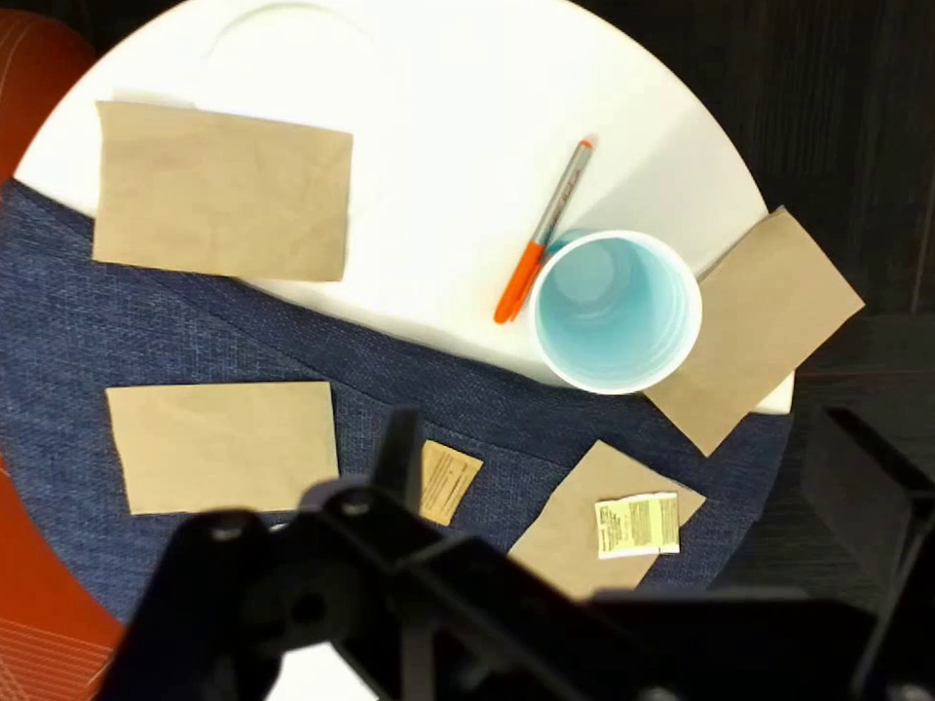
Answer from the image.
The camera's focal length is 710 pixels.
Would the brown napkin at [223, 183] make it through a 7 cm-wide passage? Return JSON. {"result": false}
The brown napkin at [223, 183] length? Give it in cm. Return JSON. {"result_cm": 16.3}
